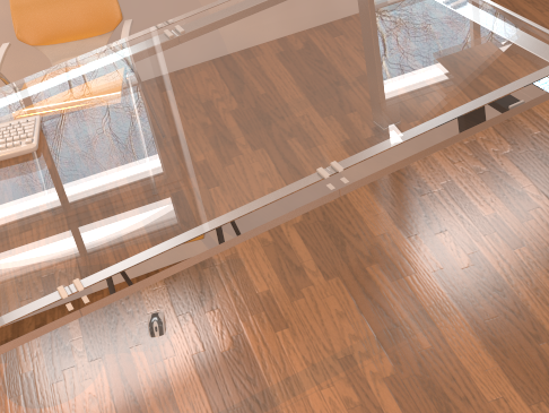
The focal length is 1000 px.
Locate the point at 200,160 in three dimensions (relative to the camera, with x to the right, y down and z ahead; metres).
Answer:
(-0.19, -0.12, 2.56)

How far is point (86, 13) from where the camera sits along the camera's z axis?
12.0 feet

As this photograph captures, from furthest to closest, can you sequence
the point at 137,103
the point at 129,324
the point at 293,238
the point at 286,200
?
the point at 293,238 → the point at 129,324 → the point at 137,103 → the point at 286,200

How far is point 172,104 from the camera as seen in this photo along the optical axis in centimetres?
280

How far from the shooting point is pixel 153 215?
2.40 m

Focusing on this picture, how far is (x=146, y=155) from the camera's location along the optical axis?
2620mm

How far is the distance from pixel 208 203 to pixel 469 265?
1118 mm

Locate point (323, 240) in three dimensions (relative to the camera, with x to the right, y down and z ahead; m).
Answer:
(0.17, 0.11, 3.41)

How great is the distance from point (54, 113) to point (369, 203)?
1.19 metres

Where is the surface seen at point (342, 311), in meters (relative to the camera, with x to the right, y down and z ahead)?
(0.21, 0.33, 3.12)

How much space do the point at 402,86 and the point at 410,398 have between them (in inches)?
33.8

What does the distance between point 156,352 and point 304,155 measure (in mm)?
952

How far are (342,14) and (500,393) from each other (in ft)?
3.94

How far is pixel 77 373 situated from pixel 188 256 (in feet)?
3.15

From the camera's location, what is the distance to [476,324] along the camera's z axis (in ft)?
9.79

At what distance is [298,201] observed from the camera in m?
2.40

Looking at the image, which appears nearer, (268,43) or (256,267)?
(268,43)

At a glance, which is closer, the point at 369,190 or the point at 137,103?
the point at 137,103

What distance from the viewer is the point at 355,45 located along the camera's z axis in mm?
2891

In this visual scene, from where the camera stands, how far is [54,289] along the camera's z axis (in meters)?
2.24

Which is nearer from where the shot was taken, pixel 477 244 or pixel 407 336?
pixel 407 336

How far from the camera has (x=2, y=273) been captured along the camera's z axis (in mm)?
2321

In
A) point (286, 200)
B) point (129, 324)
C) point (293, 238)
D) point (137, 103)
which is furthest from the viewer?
point (293, 238)
